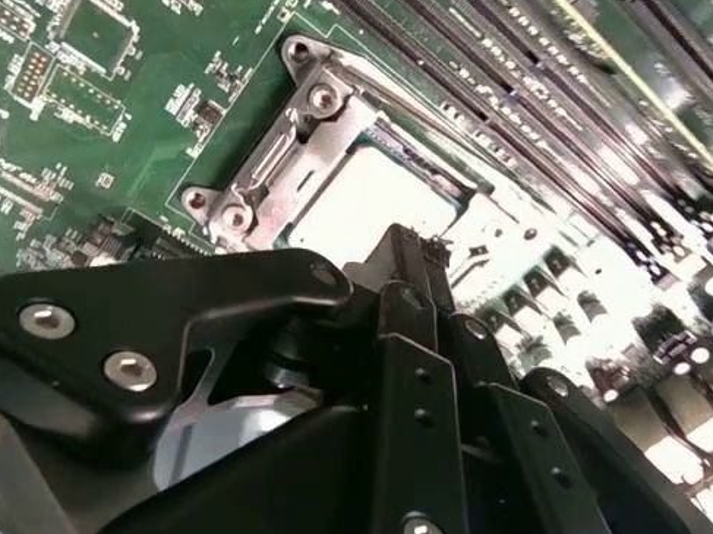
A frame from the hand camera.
Along the camera's viewing axis, the cpu at (x=368, y=198) is 7 inches out.
Along the camera's viewing axis, the surface at (x=606, y=204) is 7 inches out.
Along the camera's viewing axis, the surface at (x=697, y=316) is 8 inches out.
Along the camera's viewing axis, the surface at (x=25, y=81) is 6 inches out.
Along the camera's viewing axis, the surface at (x=412, y=22) is 6 inches out.
